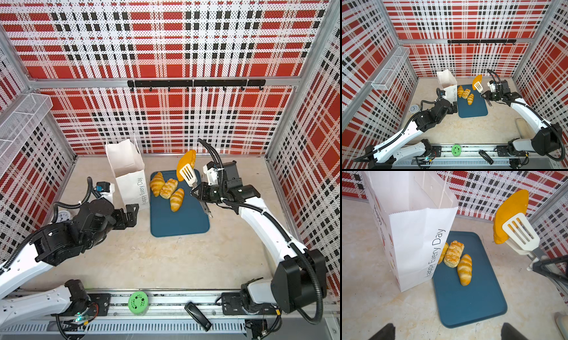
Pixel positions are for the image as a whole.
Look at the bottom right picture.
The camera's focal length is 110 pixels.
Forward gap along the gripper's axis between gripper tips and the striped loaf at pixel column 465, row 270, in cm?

30.0 centimeters

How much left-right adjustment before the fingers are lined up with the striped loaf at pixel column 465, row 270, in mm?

right 69 millimeters

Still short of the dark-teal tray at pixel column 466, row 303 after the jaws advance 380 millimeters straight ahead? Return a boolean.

false

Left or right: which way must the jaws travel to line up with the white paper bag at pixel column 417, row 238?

left

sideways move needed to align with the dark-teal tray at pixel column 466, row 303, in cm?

right 7.1 centimeters

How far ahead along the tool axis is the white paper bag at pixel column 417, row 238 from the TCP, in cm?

13.4 centimeters

